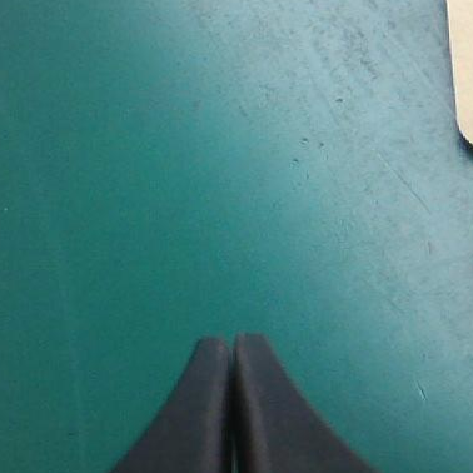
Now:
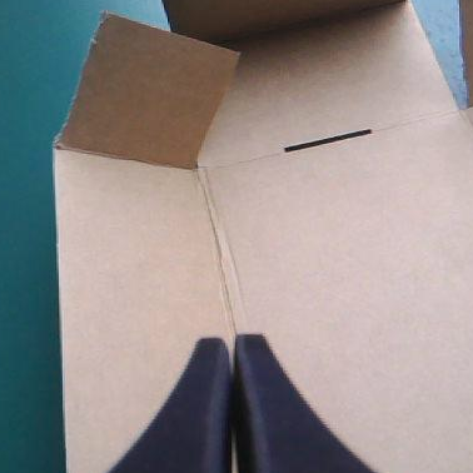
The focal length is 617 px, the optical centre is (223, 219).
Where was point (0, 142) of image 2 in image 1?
[21, 86]
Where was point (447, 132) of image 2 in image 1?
out of view
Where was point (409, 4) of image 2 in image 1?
out of view
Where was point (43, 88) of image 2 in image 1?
[45, 19]
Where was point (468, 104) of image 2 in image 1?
out of view
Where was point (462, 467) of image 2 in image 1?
out of view
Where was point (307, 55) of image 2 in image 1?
out of view
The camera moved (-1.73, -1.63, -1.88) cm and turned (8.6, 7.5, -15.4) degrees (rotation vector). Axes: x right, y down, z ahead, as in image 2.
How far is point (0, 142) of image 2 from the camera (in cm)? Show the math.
Match in image 1: (21, 86)
Lens distortion: small
Without the rotation = (21, 86) rotated by (-8.6, -7.5, 15.4) degrees = (-33, 115)
Disparity in x = -33 - 0 = -33 px
Pixels from centre = -33 - 223 = -256 px
Depth = (focal length * move right - pixels from centre * move ahead) / disparity = (617 * (-1.73) - (-256) * (-1.88)) / (-33) = (-1067.41 - 481.28) / (-33) = -1548.69 / (-33) = 46.9 cm
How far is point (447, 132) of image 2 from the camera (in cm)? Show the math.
Match in image 1: out of view, so can't triangulate
Depth by eye: about 41.2 cm
